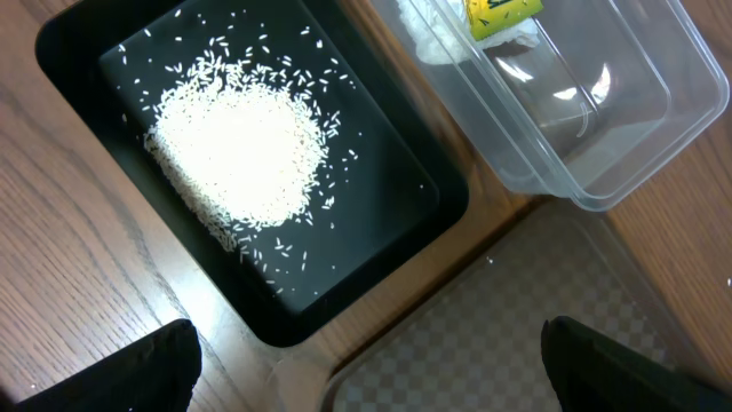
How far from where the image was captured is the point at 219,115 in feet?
0.943

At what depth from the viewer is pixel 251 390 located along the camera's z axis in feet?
0.964

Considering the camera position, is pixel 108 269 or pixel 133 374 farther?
pixel 108 269

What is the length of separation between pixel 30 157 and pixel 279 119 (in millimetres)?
184

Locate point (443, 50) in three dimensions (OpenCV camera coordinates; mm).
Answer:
(51, -109, 259)

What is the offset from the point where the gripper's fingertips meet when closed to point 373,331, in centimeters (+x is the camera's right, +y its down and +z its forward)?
(0.4, 6.9, 21.2)

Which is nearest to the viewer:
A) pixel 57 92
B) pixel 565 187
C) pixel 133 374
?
pixel 133 374

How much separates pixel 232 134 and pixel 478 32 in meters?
0.204

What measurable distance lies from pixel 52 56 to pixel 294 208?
19.9cm

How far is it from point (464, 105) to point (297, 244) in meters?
0.167

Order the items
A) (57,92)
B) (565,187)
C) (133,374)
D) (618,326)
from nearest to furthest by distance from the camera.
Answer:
(133,374) → (565,187) → (57,92) → (618,326)

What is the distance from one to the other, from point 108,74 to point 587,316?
444mm

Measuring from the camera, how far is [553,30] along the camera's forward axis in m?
0.313

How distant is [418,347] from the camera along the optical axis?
309mm

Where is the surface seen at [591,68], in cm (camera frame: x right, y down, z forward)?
(18.5, -11.6, 30.7)

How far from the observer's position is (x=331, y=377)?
11.90 inches

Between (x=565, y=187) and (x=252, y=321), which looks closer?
(x=565, y=187)

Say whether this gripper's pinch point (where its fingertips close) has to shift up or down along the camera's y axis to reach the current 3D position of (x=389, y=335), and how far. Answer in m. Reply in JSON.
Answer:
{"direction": "down", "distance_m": 0.073}

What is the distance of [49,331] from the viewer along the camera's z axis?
0.274 m

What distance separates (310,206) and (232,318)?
0.352 feet

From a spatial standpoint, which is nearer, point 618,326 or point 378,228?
point 378,228

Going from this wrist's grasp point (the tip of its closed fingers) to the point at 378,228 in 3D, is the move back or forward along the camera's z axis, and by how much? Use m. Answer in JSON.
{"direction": "forward", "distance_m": 0.210}

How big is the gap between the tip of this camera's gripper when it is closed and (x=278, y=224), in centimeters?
21.1

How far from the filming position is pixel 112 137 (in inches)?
10.64

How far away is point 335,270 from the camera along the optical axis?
0.982 ft

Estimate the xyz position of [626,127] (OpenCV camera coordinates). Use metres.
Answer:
(0.205, -0.063, 0.294)

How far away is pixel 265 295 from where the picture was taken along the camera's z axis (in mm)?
292
